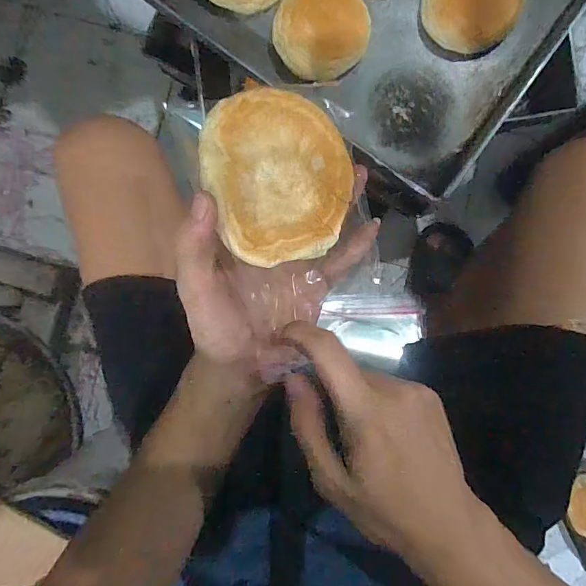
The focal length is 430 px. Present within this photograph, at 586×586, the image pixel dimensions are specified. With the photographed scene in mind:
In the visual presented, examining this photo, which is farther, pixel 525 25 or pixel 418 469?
pixel 525 25

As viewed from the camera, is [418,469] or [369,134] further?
[369,134]

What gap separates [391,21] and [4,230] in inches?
29.70

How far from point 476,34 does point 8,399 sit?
0.759 meters

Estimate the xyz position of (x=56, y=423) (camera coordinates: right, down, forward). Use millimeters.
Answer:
(-382, 210, 748)

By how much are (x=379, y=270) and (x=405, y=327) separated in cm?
34.7

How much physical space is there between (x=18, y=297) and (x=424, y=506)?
2.498 feet

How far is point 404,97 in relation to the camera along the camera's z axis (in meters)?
0.436

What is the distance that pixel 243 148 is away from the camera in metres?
0.249

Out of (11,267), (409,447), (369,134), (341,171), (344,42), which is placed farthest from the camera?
(11,267)

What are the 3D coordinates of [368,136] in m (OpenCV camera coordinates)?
(0.081, -0.166, 0.440)

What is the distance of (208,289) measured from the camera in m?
0.242

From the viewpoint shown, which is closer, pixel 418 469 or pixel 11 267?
pixel 418 469

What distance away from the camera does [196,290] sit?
0.787ft

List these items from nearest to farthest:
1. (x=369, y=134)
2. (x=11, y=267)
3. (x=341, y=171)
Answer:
(x=341, y=171) → (x=369, y=134) → (x=11, y=267)

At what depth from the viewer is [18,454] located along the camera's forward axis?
26.07 inches

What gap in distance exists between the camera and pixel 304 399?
24.2 centimetres

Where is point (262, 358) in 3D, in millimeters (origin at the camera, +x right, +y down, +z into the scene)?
(-18, 39, 267)

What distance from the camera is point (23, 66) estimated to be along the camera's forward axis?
78.5 centimetres

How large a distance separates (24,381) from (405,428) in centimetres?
66.2

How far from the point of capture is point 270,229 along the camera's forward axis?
9.91 inches

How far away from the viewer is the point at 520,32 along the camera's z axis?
41.9cm

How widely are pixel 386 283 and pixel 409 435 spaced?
593 millimetres
